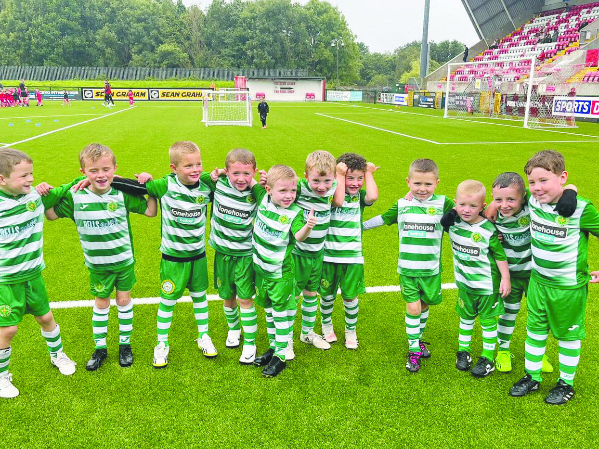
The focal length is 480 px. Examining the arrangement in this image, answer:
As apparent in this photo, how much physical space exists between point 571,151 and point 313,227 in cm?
1483

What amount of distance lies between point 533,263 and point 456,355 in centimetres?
110

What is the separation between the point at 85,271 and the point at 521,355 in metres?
4.78

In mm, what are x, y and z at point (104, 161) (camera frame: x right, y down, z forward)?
(-1451, -466, 3573)

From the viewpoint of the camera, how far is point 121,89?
48.5 metres

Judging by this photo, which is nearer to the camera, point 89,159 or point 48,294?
point 89,159

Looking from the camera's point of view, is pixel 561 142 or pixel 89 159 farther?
pixel 561 142

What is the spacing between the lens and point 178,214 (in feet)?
12.5

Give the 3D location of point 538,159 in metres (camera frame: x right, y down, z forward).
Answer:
(1.59, -0.44, 3.20)

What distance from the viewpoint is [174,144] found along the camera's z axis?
3.80 meters

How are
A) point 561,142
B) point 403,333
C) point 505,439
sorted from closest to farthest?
point 505,439 → point 403,333 → point 561,142

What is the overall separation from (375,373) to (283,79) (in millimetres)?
59336

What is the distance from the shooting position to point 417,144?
17.1 meters

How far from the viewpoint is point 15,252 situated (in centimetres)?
335

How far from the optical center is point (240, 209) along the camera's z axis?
383cm

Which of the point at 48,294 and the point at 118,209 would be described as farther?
the point at 48,294

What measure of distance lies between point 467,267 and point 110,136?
57.6ft

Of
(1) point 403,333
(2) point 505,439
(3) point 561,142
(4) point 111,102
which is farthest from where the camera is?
(4) point 111,102

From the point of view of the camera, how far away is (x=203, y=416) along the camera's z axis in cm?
326

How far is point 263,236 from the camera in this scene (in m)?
3.69

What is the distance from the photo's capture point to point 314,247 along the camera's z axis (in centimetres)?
386

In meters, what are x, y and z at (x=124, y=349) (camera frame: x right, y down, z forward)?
(-1.45, 1.03, 3.97)

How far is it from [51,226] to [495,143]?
15.2 m
